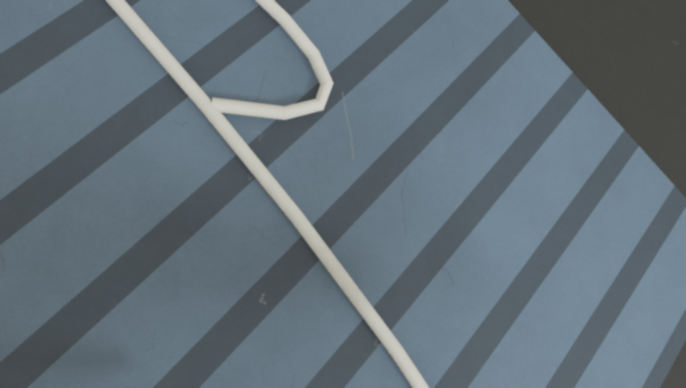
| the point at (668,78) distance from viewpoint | 8.2 inches |
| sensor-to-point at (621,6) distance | 8.1 inches |
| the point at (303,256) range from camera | 5.7 inches |
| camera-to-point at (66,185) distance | 5.1 inches |
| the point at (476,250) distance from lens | 6.4 inches |
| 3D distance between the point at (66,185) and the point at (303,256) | 2.8 inches |
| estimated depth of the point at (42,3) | 5.4 inches |
